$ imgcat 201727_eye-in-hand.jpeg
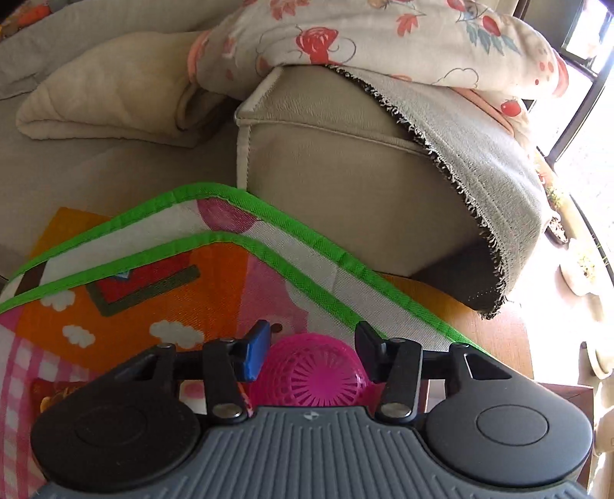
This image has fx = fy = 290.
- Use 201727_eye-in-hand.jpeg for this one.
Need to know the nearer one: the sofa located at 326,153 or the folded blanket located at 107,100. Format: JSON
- {"answer": "sofa"}
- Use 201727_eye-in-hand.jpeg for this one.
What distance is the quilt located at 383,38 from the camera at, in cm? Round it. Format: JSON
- {"answer_cm": 16}
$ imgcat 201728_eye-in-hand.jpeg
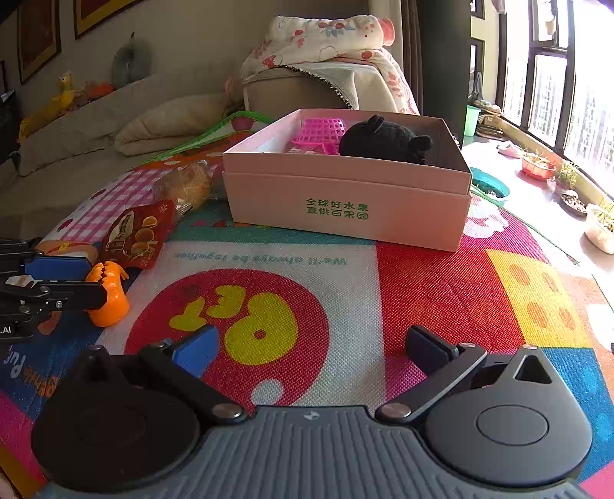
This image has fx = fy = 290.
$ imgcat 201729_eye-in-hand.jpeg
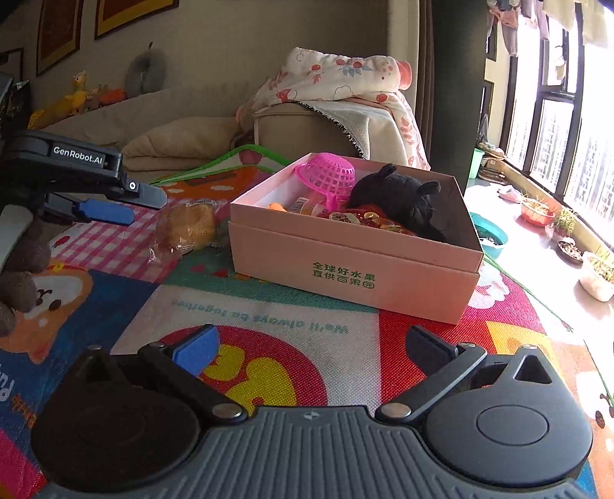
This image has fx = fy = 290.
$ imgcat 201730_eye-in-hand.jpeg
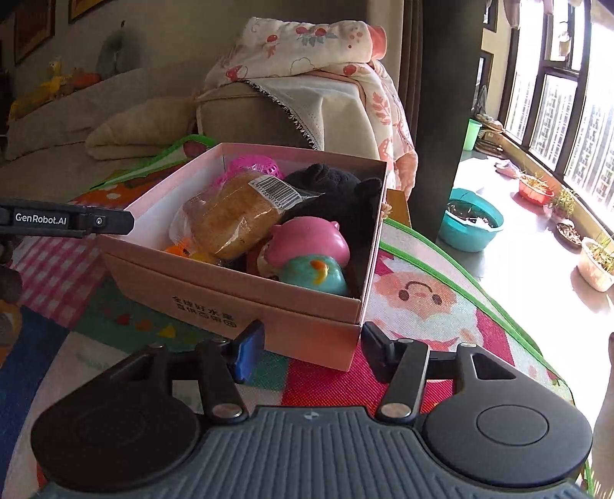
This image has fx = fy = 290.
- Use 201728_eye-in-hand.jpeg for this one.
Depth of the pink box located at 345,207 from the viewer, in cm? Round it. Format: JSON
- {"answer_cm": 21}
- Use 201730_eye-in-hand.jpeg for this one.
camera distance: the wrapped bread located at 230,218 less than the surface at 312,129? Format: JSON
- {"answer": true}
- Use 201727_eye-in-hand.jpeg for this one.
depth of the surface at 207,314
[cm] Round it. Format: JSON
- {"answer_cm": 19}
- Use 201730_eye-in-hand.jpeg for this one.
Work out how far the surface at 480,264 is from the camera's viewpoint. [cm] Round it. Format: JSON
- {"answer_cm": 110}
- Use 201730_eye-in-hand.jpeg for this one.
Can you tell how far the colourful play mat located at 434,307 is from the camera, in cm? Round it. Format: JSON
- {"answer_cm": 22}
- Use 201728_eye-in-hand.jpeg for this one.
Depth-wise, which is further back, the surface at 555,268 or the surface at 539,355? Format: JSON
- {"answer": "surface at 555,268"}
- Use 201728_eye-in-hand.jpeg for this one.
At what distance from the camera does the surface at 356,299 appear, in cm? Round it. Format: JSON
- {"answer_cm": 18}
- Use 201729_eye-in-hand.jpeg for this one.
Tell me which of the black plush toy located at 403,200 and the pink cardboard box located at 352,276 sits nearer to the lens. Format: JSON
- {"answer": "pink cardboard box"}
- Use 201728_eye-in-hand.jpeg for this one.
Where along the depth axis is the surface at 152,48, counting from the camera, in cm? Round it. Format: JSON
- {"answer_cm": 99}
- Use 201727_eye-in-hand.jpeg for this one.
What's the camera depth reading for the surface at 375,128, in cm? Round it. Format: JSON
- {"answer_cm": 15}
